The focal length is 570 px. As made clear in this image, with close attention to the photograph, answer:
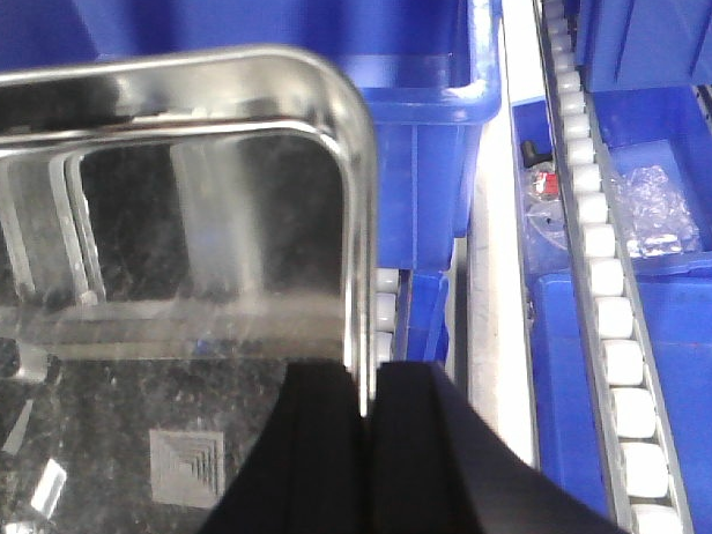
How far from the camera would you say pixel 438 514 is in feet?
0.256

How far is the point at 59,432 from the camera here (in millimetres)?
215

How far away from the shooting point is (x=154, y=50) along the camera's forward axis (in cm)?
67.2

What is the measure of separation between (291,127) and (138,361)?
0.102 meters

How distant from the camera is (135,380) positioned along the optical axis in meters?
0.210

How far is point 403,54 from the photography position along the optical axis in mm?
660

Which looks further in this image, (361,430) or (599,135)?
(599,135)

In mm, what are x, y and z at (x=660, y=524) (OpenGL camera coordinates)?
(172, -145, -333)

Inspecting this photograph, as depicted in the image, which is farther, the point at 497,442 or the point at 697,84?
the point at 697,84

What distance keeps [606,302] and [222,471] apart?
313 millimetres

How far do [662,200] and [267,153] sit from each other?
99.5 cm

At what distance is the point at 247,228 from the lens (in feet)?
0.638

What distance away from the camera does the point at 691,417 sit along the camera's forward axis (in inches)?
33.26

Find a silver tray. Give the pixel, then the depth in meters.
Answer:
(158, 219), 0.208 meters

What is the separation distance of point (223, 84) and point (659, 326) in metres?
0.883

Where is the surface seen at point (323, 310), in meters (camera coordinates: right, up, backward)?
(-0.011, -0.015, -0.197)

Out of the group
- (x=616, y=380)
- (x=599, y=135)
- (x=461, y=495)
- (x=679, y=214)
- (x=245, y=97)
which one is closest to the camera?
(x=461, y=495)

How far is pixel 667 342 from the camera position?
0.919 meters
